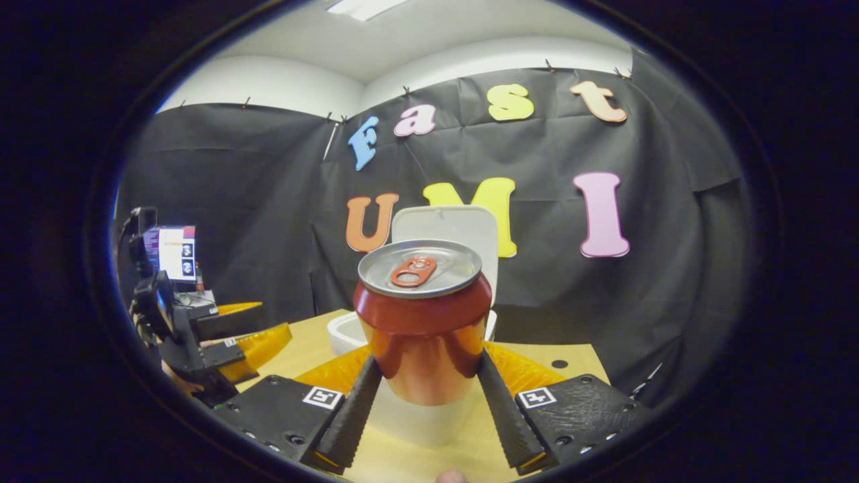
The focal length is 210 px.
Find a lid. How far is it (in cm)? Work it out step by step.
Position in the image: (416, 269)
Edge pixels: (358, 269), (480, 269)
Span in pixels = 480 − 358 = 122 px
Physical span ≈ 5.3 cm
Distance = focal length × physical span ÷ span in pixels = 210 × 5.3 ÷ 122 = 9.1 cm
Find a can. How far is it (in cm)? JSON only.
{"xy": [421, 299], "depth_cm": 7.7}
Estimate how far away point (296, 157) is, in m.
1.00
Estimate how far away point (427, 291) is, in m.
0.08
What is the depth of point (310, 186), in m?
1.09
